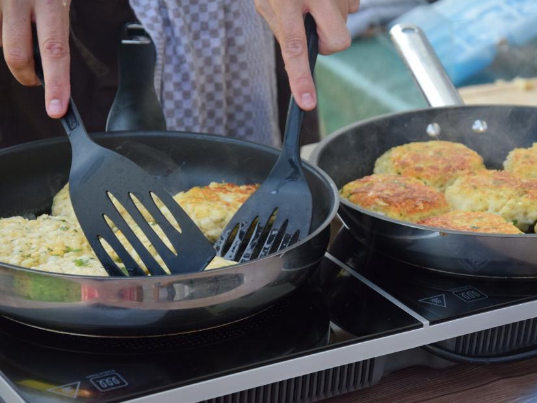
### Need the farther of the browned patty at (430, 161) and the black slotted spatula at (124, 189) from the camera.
The browned patty.

